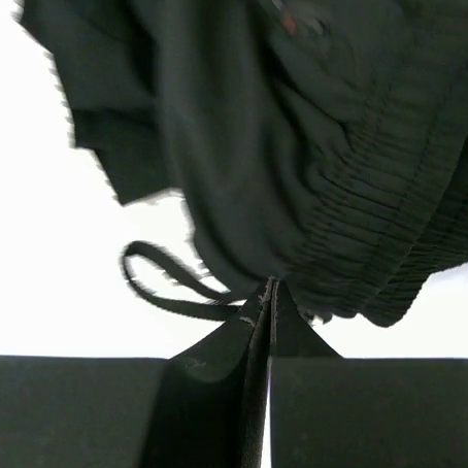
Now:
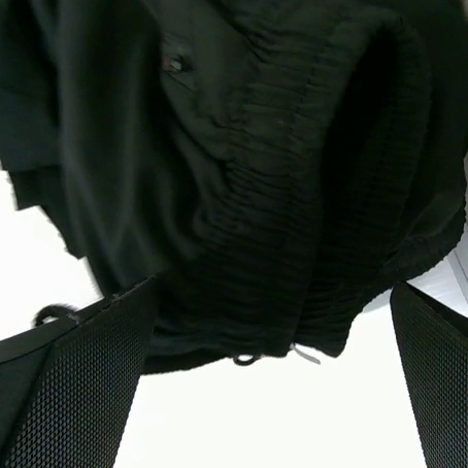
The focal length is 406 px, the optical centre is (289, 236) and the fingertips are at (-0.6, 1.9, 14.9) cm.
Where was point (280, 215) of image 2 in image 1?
[405, 178]
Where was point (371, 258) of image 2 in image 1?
out of view
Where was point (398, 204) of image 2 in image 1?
out of view
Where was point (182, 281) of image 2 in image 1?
[288, 229]
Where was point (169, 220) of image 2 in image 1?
[286, 170]
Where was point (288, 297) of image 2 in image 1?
[392, 256]
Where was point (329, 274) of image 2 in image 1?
[428, 240]
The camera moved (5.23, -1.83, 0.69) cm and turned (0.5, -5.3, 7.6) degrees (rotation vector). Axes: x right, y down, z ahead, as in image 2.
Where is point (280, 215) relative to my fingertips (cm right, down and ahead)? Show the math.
In image 1: (405, 178)
Lens distortion: small
Corrected for the turn = (405, 178) rotated by (-0.5, 5.3, -7.6) degrees = (438, 162)
Disparity in x = 438 − 280 = 158 px
Pixels from centre = 438 − 289 = 149 px
Depth = (focal length × move right − pixels from centre × move ahead) / disparity = (406 × 5.23 − 149 × 0.69) / 158 = (2123.38 − 102.81) / 158 = 2020.57 / 158 = 12.8 cm
Right of the camera = (x − centre x) × depth / focal length = (280 − 289) × 12.8 / 406 = -0.3 cm
Down from the camera = (y − centre y) × depth / focal length = (215 − 236) × 12.8 / 406 = -0.7 cm
From the fingertips = (right, down, depth) − fingertips = (-0.3, -0.7, 12.8) − (-0.6, 1.9, 14.9) = (0.3, -2.6, -2.1) cm
Between the fingers? no
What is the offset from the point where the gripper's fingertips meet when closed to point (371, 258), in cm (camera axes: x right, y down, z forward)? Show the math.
In image 1: out of view, so can't triangulate
Depth by eye ≈ 13.6 cm
Right of the camera = (x − centre x) × depth / focal length = (371 − 289) × 13.6 / 406 = 2.7 cm
Down from the camera = (y − centre y) × depth / focal length = (258 − 236) × 13.6 / 406 = 0.7 cm
From the fingertips = (right, down, depth) − fingertips = (2.7, 0.7, 13.6) − (-0.6, 1.9, 14.9) = (3.3, -1.2, -1.3) cm
Between the fingers? maybe
